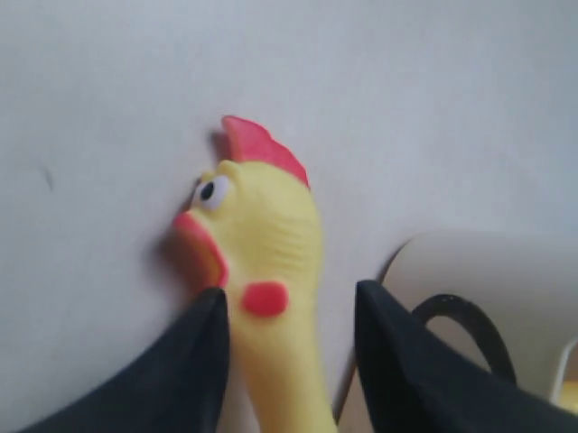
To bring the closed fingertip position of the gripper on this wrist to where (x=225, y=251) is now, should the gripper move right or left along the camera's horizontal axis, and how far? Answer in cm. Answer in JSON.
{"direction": "left", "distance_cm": 2.2}

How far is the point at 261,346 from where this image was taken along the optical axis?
5.64 inches

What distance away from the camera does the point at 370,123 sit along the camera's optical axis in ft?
0.73

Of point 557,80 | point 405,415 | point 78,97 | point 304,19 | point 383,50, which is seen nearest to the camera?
point 405,415

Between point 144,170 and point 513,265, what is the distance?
147mm

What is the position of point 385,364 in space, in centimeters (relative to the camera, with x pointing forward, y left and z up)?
(9.1, -2.0, -3.4)

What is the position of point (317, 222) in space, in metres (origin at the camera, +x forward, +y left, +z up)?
(0.162, -0.011, -0.009)

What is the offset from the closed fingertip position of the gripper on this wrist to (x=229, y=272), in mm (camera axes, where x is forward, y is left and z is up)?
(26, 21, 9)

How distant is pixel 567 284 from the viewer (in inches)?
6.37

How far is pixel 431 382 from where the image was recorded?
0.235ft

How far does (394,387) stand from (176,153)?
10.9 centimetres

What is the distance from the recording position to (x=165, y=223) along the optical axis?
0.16 meters

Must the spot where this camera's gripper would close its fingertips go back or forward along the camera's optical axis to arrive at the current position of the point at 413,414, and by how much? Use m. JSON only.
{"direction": "back", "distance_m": 0.046}

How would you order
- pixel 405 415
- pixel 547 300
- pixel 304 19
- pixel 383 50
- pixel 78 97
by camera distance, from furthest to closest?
pixel 383 50 → pixel 304 19 → pixel 547 300 → pixel 78 97 → pixel 405 415

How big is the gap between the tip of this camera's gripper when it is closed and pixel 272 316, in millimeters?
25

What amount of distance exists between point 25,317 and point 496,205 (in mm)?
278

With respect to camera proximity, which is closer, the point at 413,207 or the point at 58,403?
the point at 58,403

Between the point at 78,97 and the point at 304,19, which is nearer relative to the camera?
the point at 78,97

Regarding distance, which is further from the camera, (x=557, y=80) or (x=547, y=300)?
(x=557, y=80)

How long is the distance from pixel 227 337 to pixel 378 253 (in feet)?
0.44

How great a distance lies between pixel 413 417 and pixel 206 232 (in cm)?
9.1

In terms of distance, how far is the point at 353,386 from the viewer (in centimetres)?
21.6

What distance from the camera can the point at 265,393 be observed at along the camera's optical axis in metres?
0.14

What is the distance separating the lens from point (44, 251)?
0.446 ft

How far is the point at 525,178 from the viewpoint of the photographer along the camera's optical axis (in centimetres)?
32.7

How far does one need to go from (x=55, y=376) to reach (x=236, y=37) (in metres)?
0.13

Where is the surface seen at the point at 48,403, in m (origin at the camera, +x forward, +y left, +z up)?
(0.140, 0.075, -0.064)
